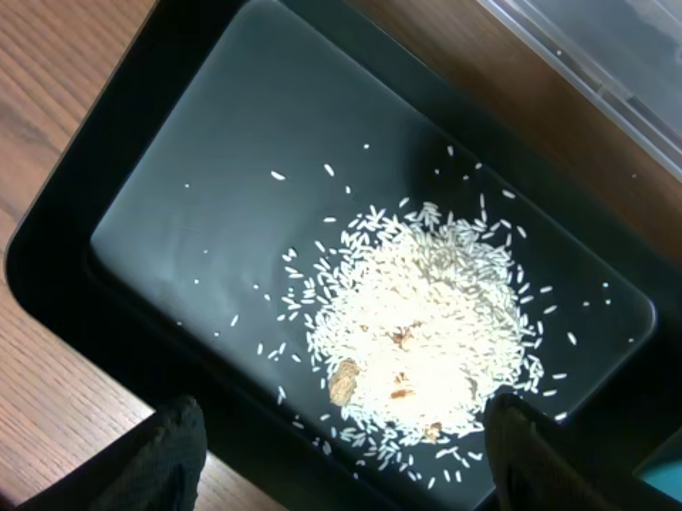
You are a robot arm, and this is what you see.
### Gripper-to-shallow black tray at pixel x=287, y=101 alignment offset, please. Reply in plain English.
The lateral and vertical move bringing the gripper in line with the shallow black tray is 0.024 m left and 0.043 m up.

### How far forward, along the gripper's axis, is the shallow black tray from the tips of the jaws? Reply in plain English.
In the gripper's forward direction, the gap from the tips to the shallow black tray measures 0.154 m.

